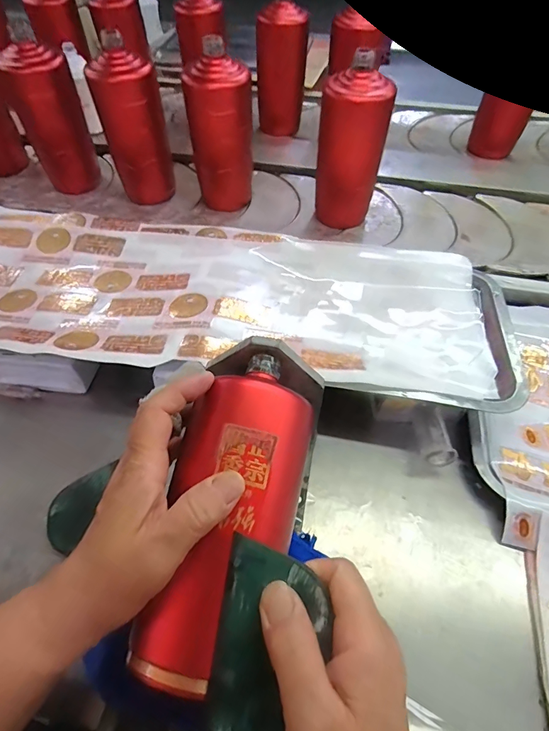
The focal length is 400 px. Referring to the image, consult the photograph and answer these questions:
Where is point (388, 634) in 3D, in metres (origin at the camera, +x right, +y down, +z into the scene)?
(0.055, 0.129, 0.192)

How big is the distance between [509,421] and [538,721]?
9.20 inches

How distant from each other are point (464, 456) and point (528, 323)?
0.202 meters

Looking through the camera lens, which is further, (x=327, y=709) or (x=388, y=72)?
(x=388, y=72)

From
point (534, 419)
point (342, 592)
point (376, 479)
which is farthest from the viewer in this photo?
point (534, 419)

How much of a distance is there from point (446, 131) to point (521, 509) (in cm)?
69.9

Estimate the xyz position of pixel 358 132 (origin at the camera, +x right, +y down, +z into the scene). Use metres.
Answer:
(0.098, -0.272, 0.465)

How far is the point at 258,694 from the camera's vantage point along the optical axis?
0.192 m

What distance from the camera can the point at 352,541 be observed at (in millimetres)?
330

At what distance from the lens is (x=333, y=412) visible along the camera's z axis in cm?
42.8

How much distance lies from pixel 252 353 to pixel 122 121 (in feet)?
1.326

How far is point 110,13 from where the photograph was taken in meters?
0.671

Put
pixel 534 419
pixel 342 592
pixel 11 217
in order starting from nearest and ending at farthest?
pixel 342 592 → pixel 534 419 → pixel 11 217

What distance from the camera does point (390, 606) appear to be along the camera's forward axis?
0.998ft

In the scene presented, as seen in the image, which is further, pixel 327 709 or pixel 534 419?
pixel 534 419

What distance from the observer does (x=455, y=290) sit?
44.7cm

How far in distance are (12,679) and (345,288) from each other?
412mm

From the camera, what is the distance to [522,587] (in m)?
0.311

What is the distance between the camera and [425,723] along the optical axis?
25.9cm

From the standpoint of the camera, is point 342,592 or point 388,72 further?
point 388,72

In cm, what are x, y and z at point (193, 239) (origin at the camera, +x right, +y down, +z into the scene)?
(-10.0, -15.6, 49.3)

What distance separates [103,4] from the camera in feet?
2.222
